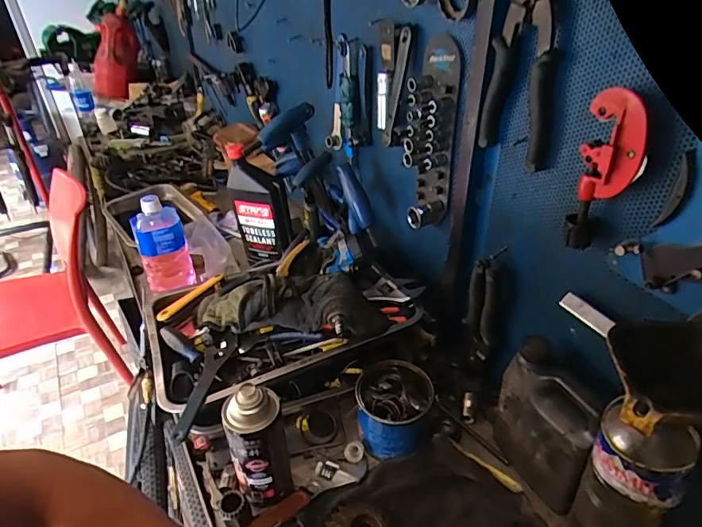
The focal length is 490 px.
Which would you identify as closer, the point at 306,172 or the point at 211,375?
the point at 211,375

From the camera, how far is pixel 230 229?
1.147m

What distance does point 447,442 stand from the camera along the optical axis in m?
0.651

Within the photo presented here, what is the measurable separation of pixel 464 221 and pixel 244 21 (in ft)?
2.168

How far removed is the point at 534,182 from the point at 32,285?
70.30 inches

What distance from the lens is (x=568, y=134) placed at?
0.496m

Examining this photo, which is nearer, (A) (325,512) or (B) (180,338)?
(A) (325,512)

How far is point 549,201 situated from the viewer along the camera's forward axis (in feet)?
1.769

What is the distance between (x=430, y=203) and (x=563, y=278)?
223mm

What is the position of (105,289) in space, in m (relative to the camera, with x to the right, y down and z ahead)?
(-1.213, 0.127, 2.405)

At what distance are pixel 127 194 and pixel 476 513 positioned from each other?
3.445 feet

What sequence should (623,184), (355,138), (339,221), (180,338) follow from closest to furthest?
(623,184) < (180,338) < (355,138) < (339,221)

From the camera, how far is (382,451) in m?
0.645

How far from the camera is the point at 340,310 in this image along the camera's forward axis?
665 mm

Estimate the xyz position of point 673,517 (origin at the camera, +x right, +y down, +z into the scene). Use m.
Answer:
(0.310, 0.244, 0.468)

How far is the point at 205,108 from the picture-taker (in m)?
1.561

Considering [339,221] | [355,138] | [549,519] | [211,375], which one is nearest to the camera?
[549,519]

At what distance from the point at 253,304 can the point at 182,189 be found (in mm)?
727

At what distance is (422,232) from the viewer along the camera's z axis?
2.424ft

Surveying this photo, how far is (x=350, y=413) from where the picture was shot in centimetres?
71.0

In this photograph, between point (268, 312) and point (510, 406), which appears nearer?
point (510, 406)

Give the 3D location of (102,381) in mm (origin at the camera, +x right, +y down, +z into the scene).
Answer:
(-966, 457, 1890)

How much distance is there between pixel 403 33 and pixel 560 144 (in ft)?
0.865
